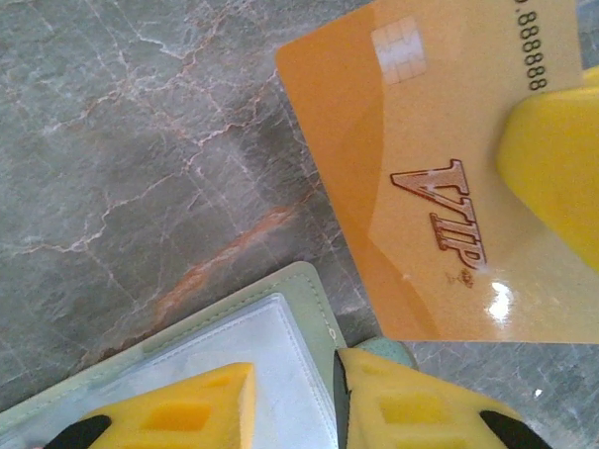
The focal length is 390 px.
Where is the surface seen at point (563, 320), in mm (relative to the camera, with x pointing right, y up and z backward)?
(60, -22, -89)

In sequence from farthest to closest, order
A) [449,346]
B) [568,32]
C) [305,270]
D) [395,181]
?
1. [449,346]
2. [305,270]
3. [395,181]
4. [568,32]

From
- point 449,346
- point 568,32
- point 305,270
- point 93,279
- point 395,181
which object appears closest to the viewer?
point 568,32

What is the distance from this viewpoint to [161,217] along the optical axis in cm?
11.5

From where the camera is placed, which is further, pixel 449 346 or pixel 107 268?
pixel 449 346

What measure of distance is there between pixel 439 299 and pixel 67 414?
0.360 ft

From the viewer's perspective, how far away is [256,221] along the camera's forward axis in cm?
12.6

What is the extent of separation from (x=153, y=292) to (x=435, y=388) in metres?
0.08

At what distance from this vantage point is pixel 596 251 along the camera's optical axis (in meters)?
0.06

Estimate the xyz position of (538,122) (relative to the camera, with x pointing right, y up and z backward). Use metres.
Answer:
(0.041, 0.018, -0.068)

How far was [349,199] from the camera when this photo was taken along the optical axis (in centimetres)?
9.7

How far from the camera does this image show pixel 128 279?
0.371 ft

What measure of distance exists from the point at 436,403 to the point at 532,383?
0.486 ft

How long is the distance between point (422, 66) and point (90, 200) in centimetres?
9.2

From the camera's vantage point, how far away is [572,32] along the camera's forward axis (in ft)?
0.21

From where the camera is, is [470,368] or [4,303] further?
[470,368]

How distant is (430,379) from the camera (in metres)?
0.07

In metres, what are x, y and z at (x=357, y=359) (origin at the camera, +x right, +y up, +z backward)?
(0.013, -0.029, -0.084)

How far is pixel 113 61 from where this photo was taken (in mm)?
106

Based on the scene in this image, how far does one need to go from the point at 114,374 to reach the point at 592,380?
0.22 m

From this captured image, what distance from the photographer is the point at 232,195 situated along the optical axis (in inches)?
4.80

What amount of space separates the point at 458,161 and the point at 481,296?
35 mm
